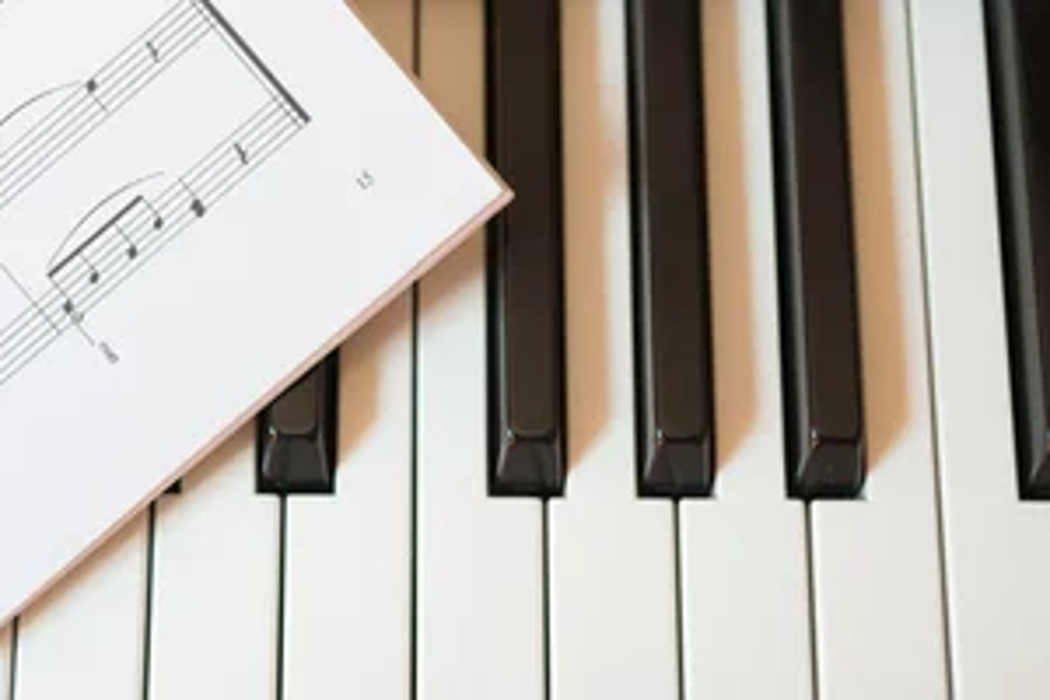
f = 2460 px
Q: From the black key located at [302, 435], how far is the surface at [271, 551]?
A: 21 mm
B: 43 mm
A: A
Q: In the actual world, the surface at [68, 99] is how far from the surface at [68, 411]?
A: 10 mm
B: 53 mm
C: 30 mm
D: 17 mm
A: B
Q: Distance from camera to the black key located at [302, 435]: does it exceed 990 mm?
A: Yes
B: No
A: B
